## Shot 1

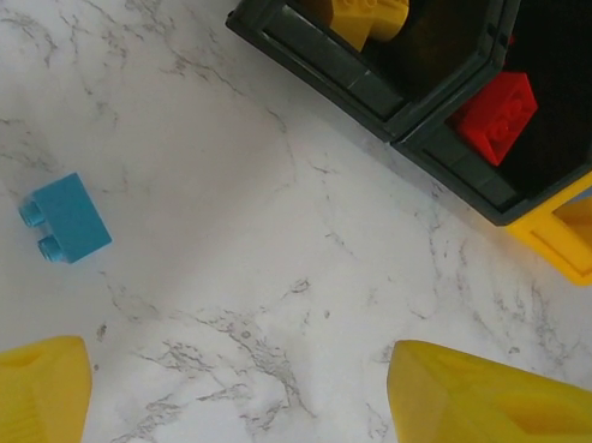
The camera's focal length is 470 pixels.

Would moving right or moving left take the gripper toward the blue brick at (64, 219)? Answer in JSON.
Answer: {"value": "left"}
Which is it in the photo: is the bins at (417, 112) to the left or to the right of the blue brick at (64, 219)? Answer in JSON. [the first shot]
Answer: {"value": "right"}
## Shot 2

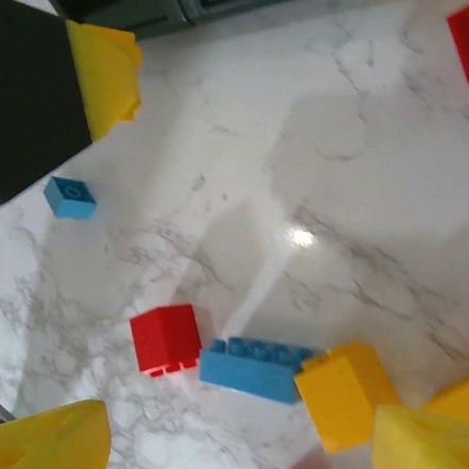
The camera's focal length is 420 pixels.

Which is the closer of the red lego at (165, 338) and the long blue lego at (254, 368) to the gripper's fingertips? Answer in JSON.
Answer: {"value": "long blue lego"}
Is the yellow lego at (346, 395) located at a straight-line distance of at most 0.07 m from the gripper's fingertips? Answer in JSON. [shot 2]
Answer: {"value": false}
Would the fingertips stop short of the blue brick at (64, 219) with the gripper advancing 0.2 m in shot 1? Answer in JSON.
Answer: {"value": false}
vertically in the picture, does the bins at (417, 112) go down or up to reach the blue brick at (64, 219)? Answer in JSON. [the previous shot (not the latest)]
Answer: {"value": "down"}
